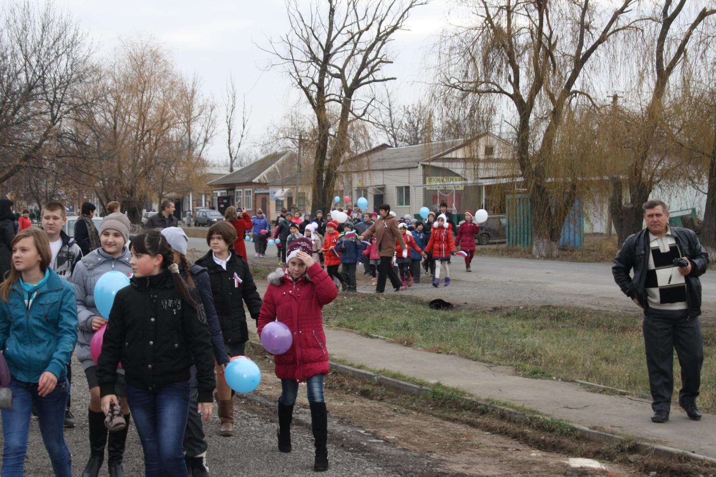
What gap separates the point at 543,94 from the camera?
950 inches

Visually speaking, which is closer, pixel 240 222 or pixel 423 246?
pixel 240 222

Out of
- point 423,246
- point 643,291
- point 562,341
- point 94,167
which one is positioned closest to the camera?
point 643,291

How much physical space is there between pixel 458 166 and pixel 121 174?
18989mm

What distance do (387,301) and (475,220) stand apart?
11.2 m

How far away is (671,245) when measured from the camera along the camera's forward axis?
20.3 feet

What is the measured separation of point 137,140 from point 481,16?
2090 cm

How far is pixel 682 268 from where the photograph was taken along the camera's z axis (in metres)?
6.04

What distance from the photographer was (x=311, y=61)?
3148 centimetres

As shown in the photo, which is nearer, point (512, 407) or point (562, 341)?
point (512, 407)

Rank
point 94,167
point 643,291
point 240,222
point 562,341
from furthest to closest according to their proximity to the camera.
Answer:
point 94,167, point 240,222, point 562,341, point 643,291

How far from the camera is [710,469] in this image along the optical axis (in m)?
4.98

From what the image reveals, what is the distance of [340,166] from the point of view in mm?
31469

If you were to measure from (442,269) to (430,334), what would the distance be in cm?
948

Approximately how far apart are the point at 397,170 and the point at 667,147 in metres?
28.0

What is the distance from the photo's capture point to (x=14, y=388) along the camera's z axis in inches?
155

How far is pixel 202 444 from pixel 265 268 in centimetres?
1582

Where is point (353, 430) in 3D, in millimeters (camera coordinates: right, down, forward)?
(-38, 1715, 6184)

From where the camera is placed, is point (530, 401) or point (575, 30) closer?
point (530, 401)

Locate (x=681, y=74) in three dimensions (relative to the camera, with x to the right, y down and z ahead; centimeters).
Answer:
(993, -503, 2127)

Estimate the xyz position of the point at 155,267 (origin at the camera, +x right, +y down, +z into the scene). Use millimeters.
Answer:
(-1127, 159, 3854)

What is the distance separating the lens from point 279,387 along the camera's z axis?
310 inches

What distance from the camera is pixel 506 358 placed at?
8.86 metres
